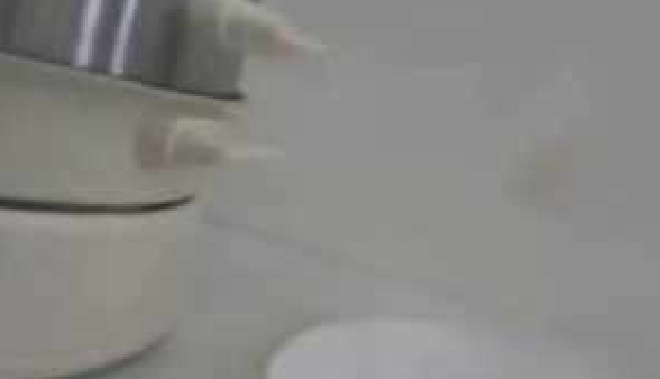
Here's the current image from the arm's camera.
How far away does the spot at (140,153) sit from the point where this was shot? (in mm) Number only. 358
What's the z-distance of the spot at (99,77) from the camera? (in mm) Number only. 326
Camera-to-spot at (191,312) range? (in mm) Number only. 509
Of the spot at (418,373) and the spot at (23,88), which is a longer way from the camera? spot at (418,373)
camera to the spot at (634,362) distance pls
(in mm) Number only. 661
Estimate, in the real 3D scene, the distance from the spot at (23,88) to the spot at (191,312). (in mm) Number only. 230
